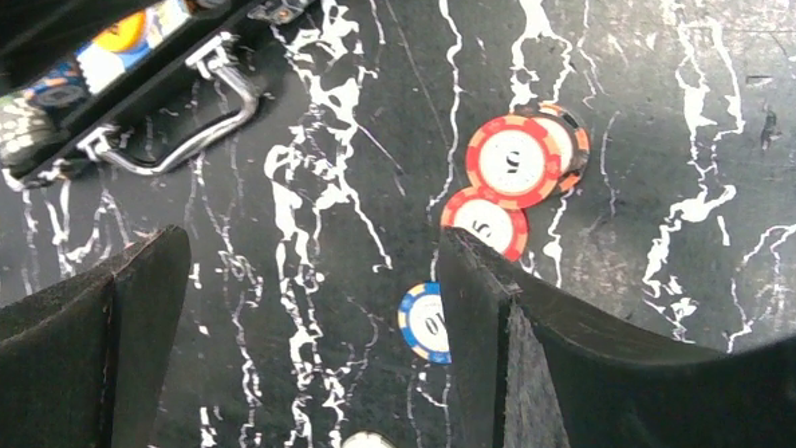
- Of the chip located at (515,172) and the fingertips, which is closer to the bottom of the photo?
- The fingertips.
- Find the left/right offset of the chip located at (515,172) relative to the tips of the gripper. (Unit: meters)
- 0.083 meters right.
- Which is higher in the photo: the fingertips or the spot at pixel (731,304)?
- The fingertips.
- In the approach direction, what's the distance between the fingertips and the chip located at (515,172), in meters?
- 0.074 meters.
